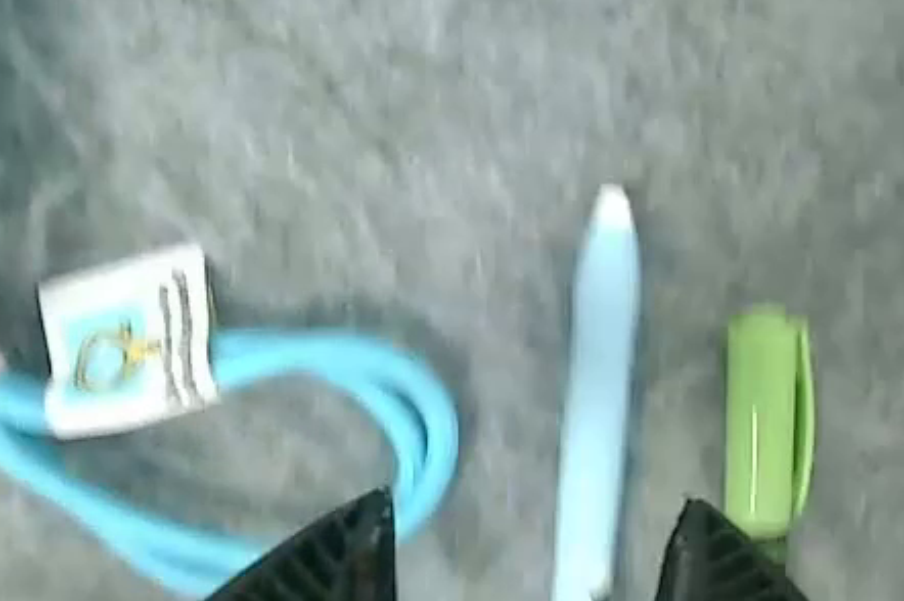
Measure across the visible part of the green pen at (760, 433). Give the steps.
True size ~ 1.6 cm
Edges: (726, 433), (814, 435)
Apparent size = sqrt((814 - 726)**2 + (435 - 433)**2) = 88 px
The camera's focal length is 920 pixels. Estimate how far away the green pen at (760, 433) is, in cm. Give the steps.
Depth = focal length * true size / apparent size = 920 * 1.6 / 88 = 16.7 cm
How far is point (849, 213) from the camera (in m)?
0.168
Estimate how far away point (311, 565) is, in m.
0.115
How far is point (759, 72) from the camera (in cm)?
16.2
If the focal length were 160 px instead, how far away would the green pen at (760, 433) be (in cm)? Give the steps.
Depth = focal length * true size / apparent size = 160 * 1.6 / 88 = 2.9 cm
